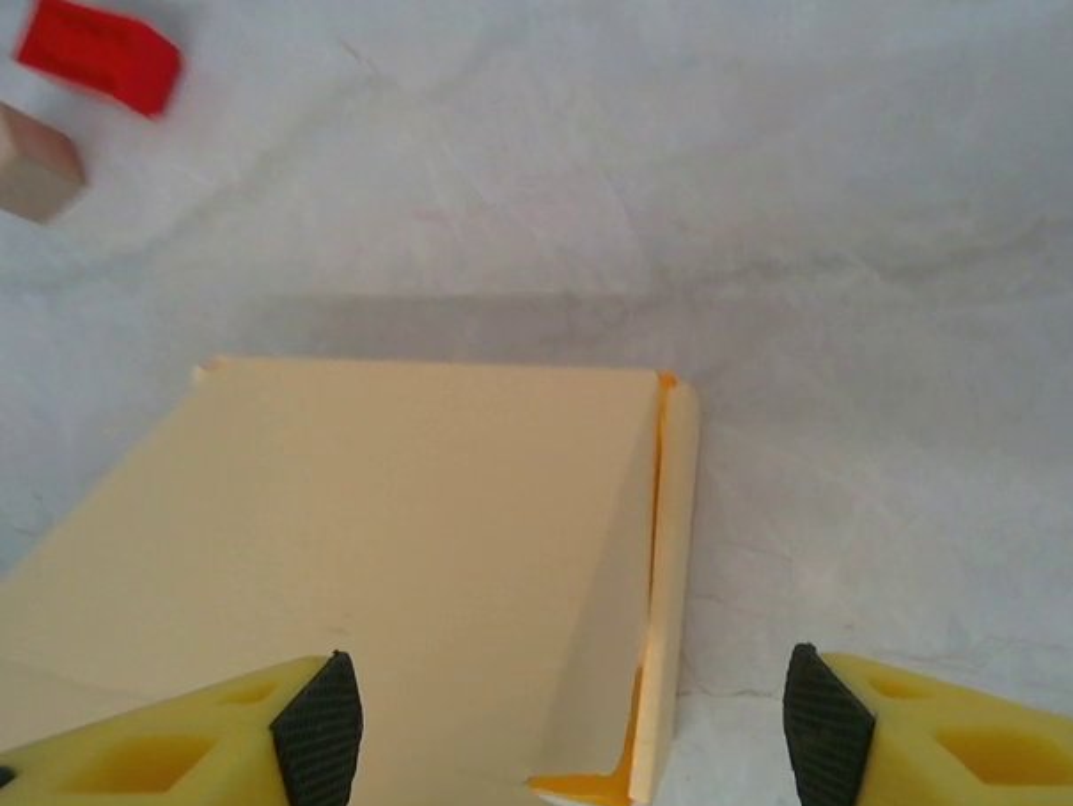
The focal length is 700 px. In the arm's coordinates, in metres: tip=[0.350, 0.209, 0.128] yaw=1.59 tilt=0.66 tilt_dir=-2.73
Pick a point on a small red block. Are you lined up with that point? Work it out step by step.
Small red block: at (112, 54)
Where the gripper would land if lowered straight down: (671, 611)
Gap right in the image ≈ -0.212 m
Gap up in the image ≈ 0.209 m
Image right, in the arm's axes = (cos(yaw), sin(yaw)) = (cos(1.59), sin(1.59)) = (-0.019, 1.000)
Image up, in the arm's axes = (-sin(yaw), cos(yaw)) = (-1.000, -0.019)
Move = gap right × image right + gap up × image up = -0.212 × (-0.019, 1.000) + 0.209 × (-1.000, -0.019) = (-0.205, -0.216) m
New position = tip + move = (0.350, 0.209) + (-0.205, -0.216) = (0.145, -0.007) m
Length of the move = √((-0.205)² + (-0.216)²) = 0.298 m
Lined up (within 0.02 m)? 0.298 ≥ 0.02, so no
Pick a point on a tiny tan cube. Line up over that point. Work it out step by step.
Tiny tan cube: at (41, 167)
Where the gripper would land if lowered straight down: (671, 611)
Gap right in the image ≈ -0.251 m
Gap up in the image ≈ 0.170 m
Image right, in the arm's axes = (cos(yaw), sin(yaw)) = (cos(1.59), sin(1.59)) = (-0.019, 1.000)
Image up, in the arm's axes = (-sin(yaw), cos(yaw)) = (-1.000, -0.019)
Move = gap right × image right + gap up × image up = -0.251 × (-0.019, 1.000) + 0.170 × (-1.000, -0.019) = (-0.165, -0.254) m
New position = tip + move = (0.350, 0.209) + (-0.165, -0.254) = (0.185, -0.045) m
Length of the move = √((-0.165)² + (-0.254)²) = 0.303 m
Lined up already (within 0.02 m)? 0.303 ≥ 0.02, so no
